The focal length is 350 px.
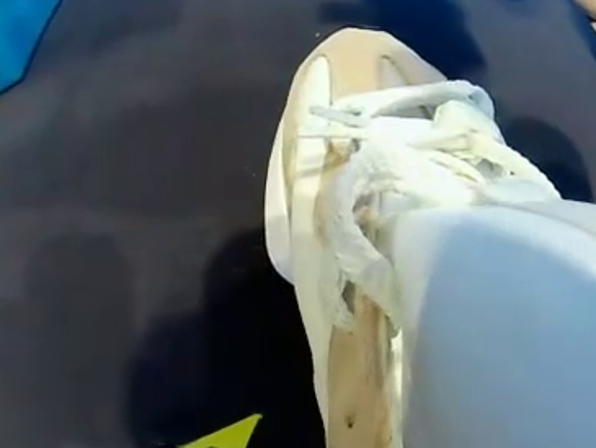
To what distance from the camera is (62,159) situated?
0.601 feet

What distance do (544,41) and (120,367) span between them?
437 mm

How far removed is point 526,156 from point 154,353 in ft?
0.85

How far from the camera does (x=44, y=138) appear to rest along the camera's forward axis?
188 millimetres

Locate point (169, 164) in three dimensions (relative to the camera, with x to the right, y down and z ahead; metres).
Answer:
(-0.072, -0.035, 0.183)

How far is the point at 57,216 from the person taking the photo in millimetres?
172

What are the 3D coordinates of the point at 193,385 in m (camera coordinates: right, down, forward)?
(-0.052, 0.075, 0.148)

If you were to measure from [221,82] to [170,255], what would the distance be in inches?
4.36

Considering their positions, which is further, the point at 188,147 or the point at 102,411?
the point at 188,147

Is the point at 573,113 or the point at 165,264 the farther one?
the point at 573,113

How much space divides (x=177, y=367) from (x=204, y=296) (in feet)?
0.12

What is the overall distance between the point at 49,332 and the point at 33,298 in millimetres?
24

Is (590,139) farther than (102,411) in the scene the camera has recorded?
Yes

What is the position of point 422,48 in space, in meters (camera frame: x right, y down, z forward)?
(0.087, -0.134, 0.221)

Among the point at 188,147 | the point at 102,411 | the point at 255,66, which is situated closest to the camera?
the point at 102,411

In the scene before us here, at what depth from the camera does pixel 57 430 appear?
0.439ft

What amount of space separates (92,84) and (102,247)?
126 millimetres

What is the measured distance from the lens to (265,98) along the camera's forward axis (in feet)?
0.65

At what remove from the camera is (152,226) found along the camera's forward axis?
0.17 metres

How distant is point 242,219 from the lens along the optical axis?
17.4 centimetres

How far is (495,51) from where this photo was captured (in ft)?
0.76

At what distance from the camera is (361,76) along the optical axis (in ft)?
0.36

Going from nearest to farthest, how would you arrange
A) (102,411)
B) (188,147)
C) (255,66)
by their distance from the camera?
(102,411) → (188,147) → (255,66)
